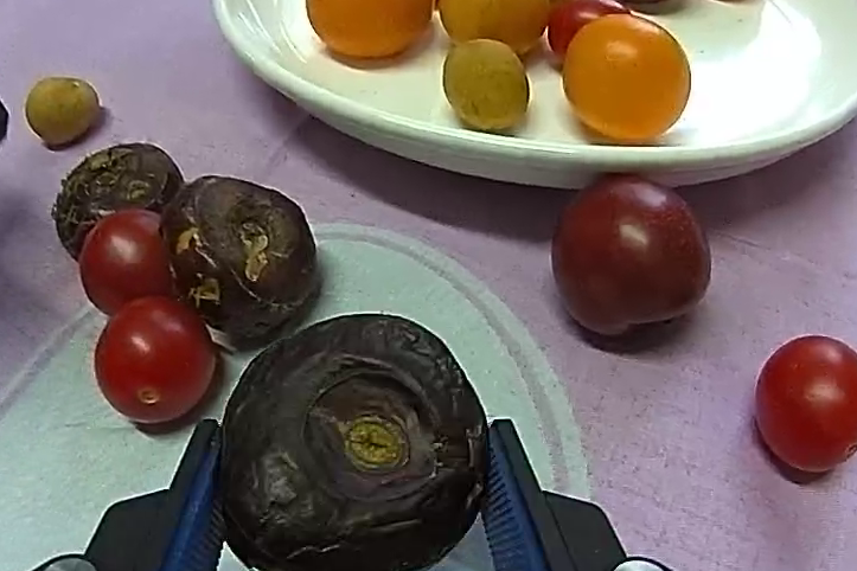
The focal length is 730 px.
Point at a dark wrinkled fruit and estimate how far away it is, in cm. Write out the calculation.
Location: (356, 423)
Edges: (222, 450), (485, 450)
Span in pixels = 485 − 222 = 263 px
Real span ≈ 4.1 cm
Depth = focal length × real span / span in pixels = 730 × 4.1 / 263 = 11.4 cm
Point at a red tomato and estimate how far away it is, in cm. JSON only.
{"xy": [126, 252], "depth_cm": 18.0}
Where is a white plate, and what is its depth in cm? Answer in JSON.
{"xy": [784, 65], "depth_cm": 23.6}
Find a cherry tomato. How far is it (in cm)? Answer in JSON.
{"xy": [817, 402], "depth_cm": 13.4}
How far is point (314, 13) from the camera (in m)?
0.247
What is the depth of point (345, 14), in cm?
23.9
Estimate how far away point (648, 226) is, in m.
0.157
